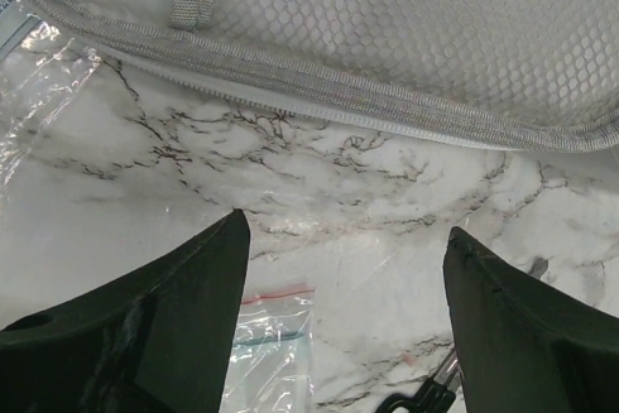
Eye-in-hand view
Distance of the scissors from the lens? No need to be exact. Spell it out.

Twenty-nine centimetres.

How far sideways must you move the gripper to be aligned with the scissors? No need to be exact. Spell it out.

Right four centimetres.

